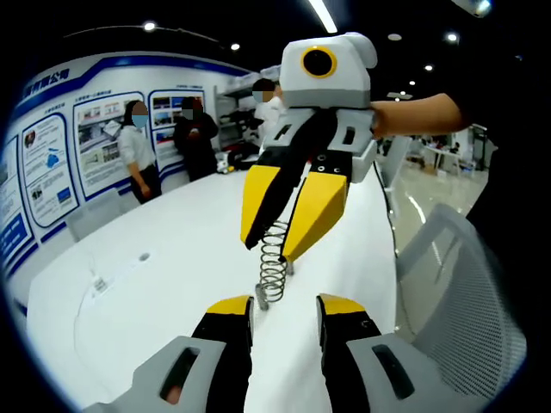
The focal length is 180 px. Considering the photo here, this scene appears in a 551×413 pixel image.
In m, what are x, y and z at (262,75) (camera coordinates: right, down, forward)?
(-0.257, -1.915, 2.042)

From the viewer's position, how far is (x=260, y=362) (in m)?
0.183

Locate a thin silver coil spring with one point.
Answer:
(273, 262)

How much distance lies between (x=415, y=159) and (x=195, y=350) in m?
5.516

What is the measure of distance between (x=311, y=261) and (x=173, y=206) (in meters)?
0.694

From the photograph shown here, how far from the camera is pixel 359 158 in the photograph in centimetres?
9.8

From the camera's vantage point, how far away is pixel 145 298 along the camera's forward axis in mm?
274

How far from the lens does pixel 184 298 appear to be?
29.0cm

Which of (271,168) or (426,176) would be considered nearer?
(271,168)

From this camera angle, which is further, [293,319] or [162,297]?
[162,297]

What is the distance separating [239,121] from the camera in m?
2.527

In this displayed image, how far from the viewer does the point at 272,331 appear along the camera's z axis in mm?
231

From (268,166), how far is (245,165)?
48.37 inches

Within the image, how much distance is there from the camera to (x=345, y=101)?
121 mm

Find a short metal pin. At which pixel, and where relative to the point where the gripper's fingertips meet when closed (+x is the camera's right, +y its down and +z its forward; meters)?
[263, 301], offset (-0.031, 0.083, 0.144)

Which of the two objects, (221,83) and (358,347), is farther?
(221,83)

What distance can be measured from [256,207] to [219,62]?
3377 millimetres

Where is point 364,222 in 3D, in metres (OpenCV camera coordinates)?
(0.249, 0.033, 0.499)

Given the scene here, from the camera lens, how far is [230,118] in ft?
8.425
